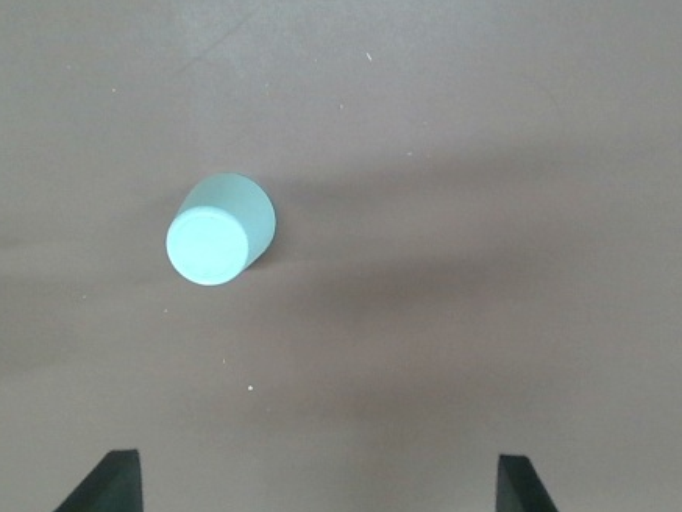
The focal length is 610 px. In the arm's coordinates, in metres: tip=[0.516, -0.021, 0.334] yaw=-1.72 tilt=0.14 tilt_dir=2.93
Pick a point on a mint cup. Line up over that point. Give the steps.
Mint cup: pixel (220, 231)
Spot straight below the gripper: (350, 216)
Error right in the picture ≈ -0.086 m
Error up in the picture ≈ 0.007 m, after correcting for the viewing angle (in raw pixels, the point is below the landing spot)
Picture right, in the arm's axes = (cos(yaw), sin(yaw)) = (cos(-1.72), sin(-1.72)) = (-0.149, -0.989)
Picture up, in the arm's axes = (-sin(yaw), cos(yaw)) = (0.989, -0.149)
Move = error right · picture right + error up · picture up = -0.086 · (-0.149, -0.989) + 0.007 · (0.989, -0.149) = (0.020, 0.084) m
New position = tip + move = (0.516, -0.021) + (0.020, 0.084) = (0.536, 0.063) m
Length of the move = √(0.020² + 0.084²) = 0.086 m
Lined up to begin with (within 0.02 m)? 0.086 ≥ 0.02, so no
